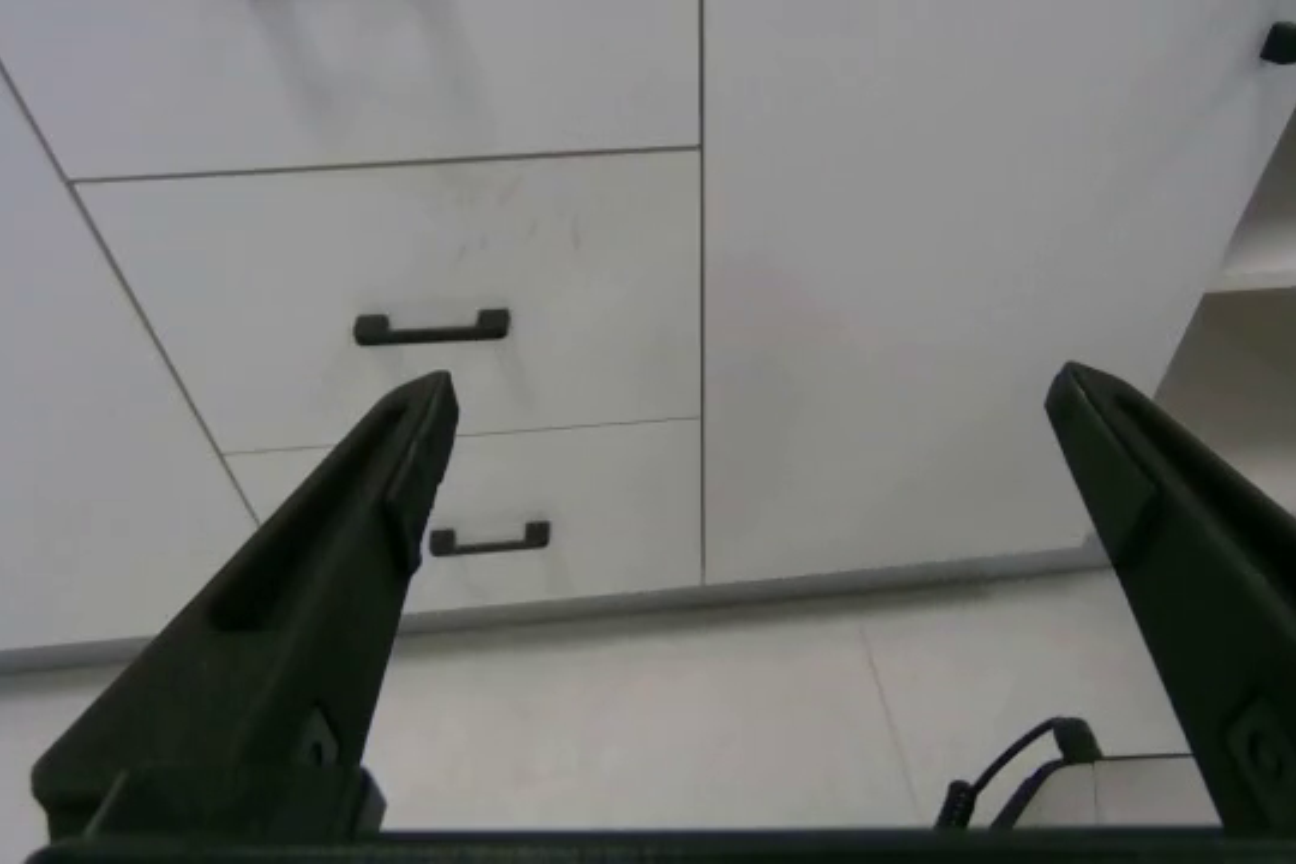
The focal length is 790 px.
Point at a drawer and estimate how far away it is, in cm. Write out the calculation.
Pixel: (265, 255)
Edge pixels: (150, 319), (696, 286)
Size in pixels = √((696 - 150)² + (319 - 286)²) = 547 px
Physical size ≈ 36.6 cm
Depth = focal length · physical size / size in pixels = 790 · 36.6 / 547 = 52.9 cm
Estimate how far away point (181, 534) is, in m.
0.647
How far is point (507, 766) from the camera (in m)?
0.734
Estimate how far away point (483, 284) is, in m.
0.529
